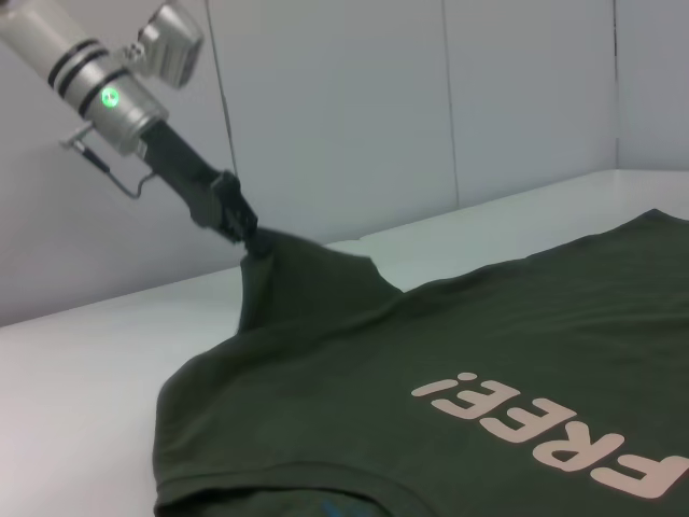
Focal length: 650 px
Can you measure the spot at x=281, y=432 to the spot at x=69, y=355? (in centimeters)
About 31.6 cm apart.
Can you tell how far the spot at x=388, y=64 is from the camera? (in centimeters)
Roughly 101.0 cm.
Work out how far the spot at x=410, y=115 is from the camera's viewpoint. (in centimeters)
It's roughly 104.5 cm from the lens.
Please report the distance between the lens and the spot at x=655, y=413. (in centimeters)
Around 38.4 cm.
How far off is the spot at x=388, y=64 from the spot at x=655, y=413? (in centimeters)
Roughly 74.8 cm in a straight line.
